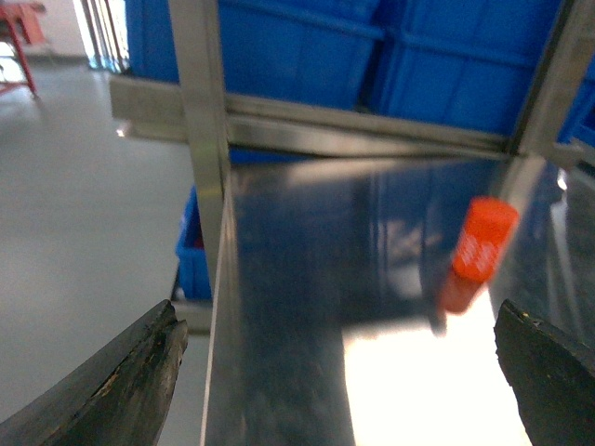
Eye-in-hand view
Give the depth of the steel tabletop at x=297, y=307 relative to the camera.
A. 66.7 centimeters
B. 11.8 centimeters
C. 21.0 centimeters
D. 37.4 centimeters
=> D
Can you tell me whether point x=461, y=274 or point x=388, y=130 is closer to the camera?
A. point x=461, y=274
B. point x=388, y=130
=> A
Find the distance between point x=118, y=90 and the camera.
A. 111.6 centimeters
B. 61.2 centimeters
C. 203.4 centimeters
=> B
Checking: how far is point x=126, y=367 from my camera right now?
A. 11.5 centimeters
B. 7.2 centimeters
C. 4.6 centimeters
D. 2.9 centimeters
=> B
